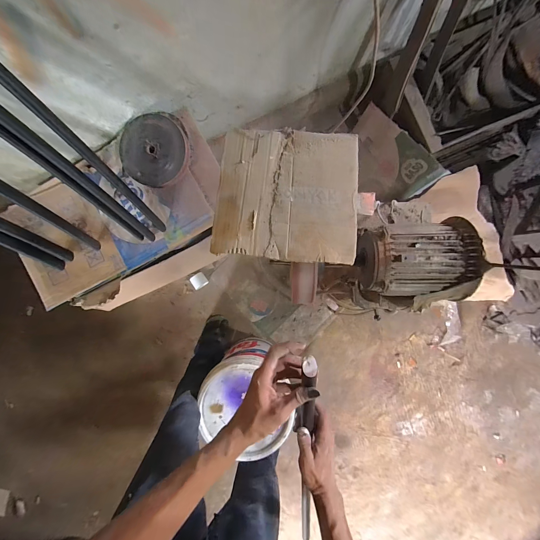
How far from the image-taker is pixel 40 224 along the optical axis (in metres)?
0.792

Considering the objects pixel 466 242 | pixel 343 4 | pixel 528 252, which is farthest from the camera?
pixel 528 252

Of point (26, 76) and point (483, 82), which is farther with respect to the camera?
point (483, 82)

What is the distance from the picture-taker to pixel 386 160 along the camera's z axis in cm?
108.9

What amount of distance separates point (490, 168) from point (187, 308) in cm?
143.1

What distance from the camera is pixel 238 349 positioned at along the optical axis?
986 millimetres

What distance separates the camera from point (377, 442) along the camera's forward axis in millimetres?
1175

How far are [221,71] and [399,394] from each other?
55.80 inches

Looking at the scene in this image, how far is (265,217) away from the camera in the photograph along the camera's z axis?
0.388 m

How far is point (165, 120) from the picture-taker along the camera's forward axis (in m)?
0.727

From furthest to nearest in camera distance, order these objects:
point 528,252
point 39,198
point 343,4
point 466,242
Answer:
1. point 528,252
2. point 39,198
3. point 343,4
4. point 466,242

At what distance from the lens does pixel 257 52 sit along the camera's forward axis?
2.441 ft

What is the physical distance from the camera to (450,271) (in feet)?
1.390

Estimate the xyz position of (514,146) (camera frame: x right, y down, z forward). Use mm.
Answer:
(989, -499, 1034)

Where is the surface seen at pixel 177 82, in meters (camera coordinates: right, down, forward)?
(-0.262, -0.528, 0.721)

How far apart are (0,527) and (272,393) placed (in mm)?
1663

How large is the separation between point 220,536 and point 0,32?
1.109 metres

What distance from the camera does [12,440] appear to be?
1190mm

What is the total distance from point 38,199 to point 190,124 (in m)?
0.514

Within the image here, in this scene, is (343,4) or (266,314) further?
(266,314)

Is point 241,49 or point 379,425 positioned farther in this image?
point 379,425

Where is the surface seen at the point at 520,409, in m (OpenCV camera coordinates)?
(1.149, 0.638, 1.171)

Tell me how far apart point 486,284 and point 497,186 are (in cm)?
42.5
